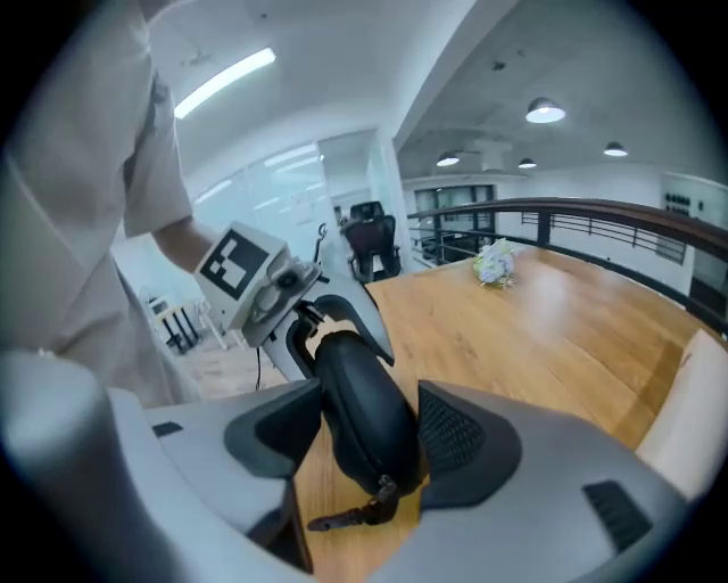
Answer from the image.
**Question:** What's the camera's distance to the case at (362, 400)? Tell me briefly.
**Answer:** In camera coordinates, the case at (362, 400) has a depth of 0.3 feet.

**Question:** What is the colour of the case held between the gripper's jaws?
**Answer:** Black.

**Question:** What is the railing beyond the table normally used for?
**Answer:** It is normally used to keep people from falling over an edge.

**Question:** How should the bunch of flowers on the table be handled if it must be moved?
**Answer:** Gently, without crushing the petals.

